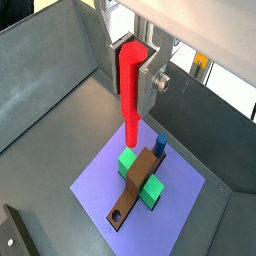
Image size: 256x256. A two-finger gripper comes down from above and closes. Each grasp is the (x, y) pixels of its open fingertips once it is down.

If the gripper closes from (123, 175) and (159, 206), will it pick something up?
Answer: Yes

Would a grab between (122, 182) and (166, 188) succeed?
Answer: Yes

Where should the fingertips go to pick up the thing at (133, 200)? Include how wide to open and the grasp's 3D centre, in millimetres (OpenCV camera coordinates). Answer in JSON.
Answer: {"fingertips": [[121, 176], [140, 199]], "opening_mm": 53, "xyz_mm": [11, 90, 312]}

